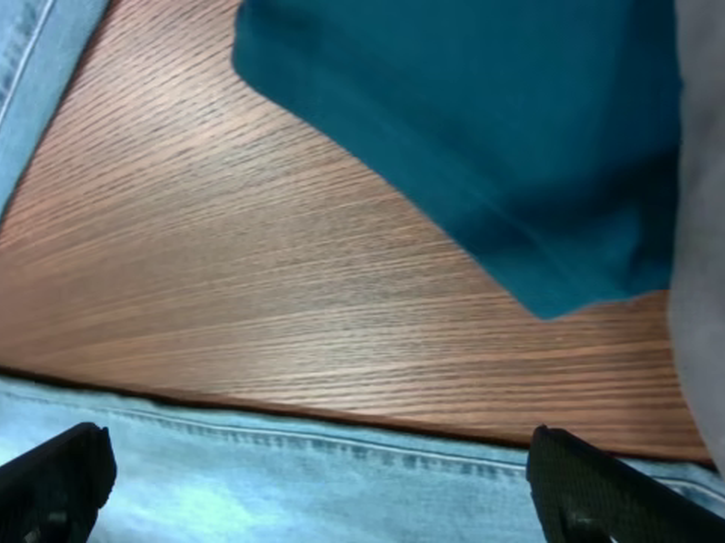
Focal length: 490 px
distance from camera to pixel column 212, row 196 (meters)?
0.220

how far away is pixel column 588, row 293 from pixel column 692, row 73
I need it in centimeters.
7.0

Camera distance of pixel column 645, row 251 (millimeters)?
157

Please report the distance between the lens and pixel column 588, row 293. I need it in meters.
0.166

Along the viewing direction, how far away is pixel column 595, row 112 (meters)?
0.150

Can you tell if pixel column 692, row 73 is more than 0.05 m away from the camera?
Yes

